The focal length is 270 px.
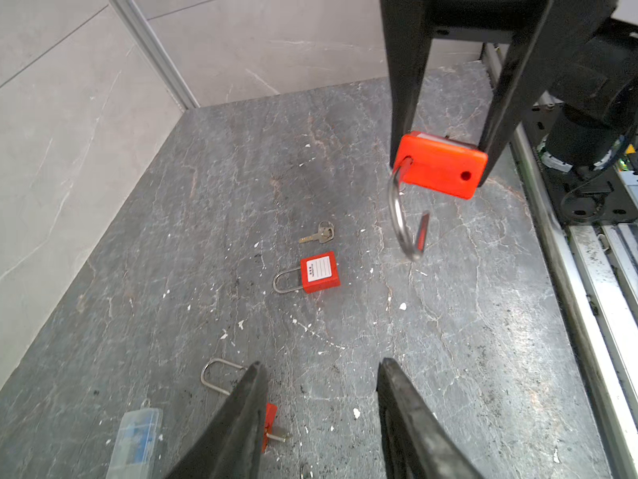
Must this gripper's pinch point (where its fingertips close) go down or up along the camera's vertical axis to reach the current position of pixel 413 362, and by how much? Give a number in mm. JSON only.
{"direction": "down", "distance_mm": 70}

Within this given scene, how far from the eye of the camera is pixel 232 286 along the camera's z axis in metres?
0.38

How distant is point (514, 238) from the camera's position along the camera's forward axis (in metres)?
0.32

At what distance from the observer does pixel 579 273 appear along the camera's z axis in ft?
0.94

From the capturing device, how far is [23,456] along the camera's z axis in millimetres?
337

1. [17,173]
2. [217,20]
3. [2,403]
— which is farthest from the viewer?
[217,20]

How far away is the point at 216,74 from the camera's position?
670mm

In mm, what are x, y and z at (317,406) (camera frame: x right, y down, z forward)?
(-1, 159, 282)

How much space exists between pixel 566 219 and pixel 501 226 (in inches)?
2.52

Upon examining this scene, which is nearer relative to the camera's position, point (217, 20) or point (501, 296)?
point (501, 296)

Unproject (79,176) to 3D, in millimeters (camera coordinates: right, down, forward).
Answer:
(-447, -110, 500)

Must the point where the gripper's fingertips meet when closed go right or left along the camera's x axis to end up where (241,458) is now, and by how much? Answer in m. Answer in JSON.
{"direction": "left", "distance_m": 0.022}

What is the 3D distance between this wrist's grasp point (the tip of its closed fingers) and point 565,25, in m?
0.15

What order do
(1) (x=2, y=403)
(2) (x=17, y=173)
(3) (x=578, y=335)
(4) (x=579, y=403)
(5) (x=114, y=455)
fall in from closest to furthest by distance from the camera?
(4) (x=579, y=403)
(3) (x=578, y=335)
(5) (x=114, y=455)
(1) (x=2, y=403)
(2) (x=17, y=173)

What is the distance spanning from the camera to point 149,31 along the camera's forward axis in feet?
1.97

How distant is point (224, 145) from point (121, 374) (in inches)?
16.40

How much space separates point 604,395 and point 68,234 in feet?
2.46

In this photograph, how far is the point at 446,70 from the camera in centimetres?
50.9

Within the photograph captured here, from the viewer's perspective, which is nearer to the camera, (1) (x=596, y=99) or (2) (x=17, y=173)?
(1) (x=596, y=99)

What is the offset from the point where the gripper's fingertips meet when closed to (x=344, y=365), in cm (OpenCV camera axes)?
(2.7, 8.0, 19.9)

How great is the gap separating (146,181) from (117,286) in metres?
0.24

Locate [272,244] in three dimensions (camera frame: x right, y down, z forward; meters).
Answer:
(-0.070, 0.005, 0.403)

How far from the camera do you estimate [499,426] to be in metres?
0.24

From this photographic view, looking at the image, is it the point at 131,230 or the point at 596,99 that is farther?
the point at 131,230

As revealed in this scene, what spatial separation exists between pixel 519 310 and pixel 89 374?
0.53 m

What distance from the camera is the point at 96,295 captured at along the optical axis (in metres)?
0.44

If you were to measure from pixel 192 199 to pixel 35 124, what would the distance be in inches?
10.37
